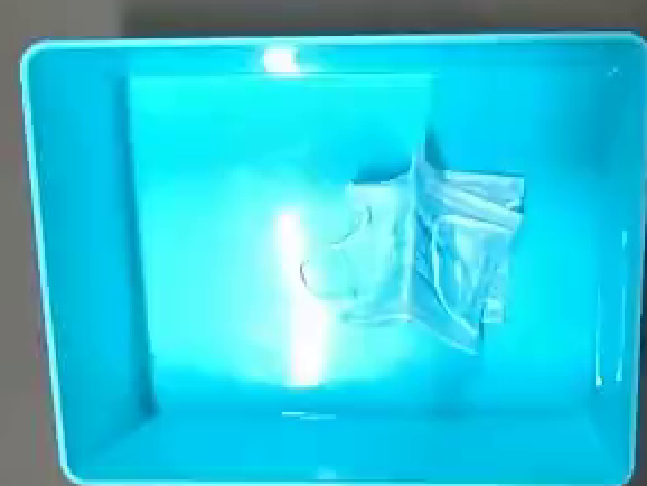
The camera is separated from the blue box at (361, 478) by 476 millimetres.
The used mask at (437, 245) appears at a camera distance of 534 millimetres.
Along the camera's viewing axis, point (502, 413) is 557 millimetres out.
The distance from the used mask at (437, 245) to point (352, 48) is 134 millimetres.
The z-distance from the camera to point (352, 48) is 467 millimetres.
